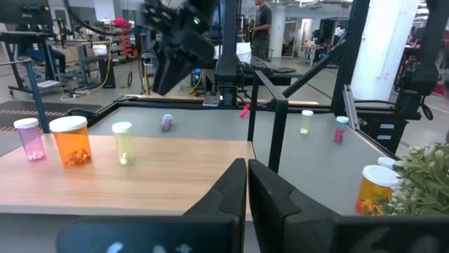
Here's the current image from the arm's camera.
required lateral move for the white cap near (x=66, y=124)	left
the pink bottle near (x=25, y=125) side-to-side offset from the fingertips (centimeters; positive means right)	-31.4
depth of the white cap near (x=66, y=124) (centimeters)	34.5
the pink bottle near (x=25, y=125) depth along approach from fingertips (centimeters)	22.2
